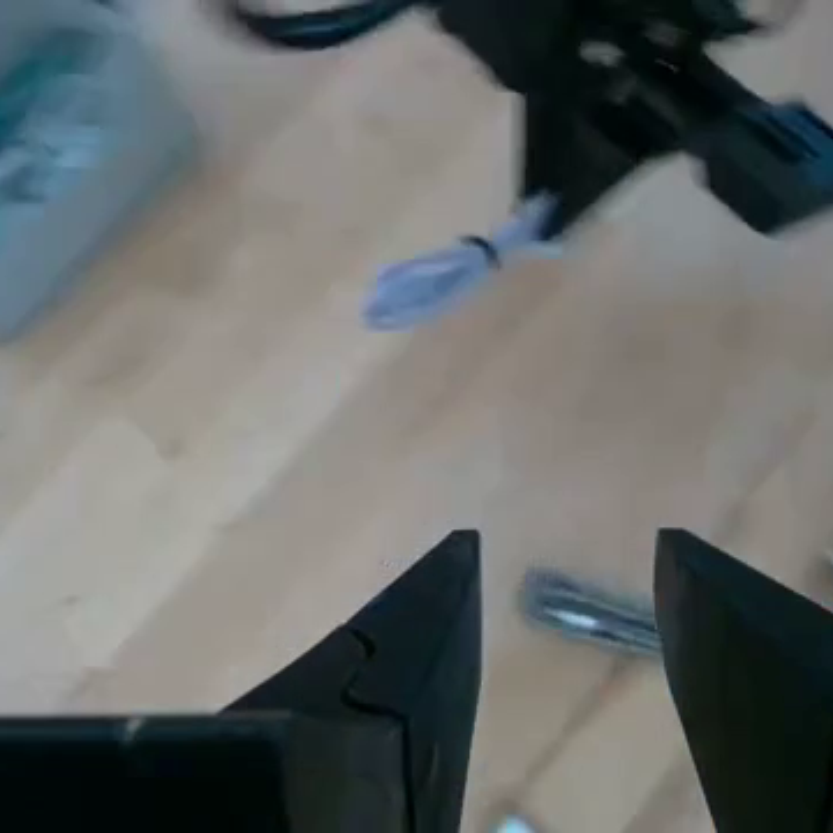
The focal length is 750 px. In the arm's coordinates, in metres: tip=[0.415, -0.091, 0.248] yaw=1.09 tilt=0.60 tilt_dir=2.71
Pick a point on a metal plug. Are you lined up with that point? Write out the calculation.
Metal plug: at (586, 607)
Going straight down, the gripper lands at: (536, 598)
Error right in the picture ≈ 0.023 m
Error up in the picture ≈ -0.005 m
Picture right, in the arm's axes = (cos(yaw), sin(yaw)) = (cos(1.09), sin(1.09)) = (0.462, 0.887)
Picture up, in the arm's axes = (-sin(yaw), cos(yaw)) = (-0.887, 0.462)
Move = error right × picture right + error up × picture up = 0.023 × (0.462, 0.887) + (-0.005) × (-0.887, 0.462) = (0.015, 0.018) m
Target = tip + move = (0.415, -0.091) + (0.015, 0.018) = (0.430, -0.073) m
Length of the move = √(0.015² + 0.018²) = 0.023 m
Lined up (within 0.02 m)? 0.023 ≥ 0.02, so no
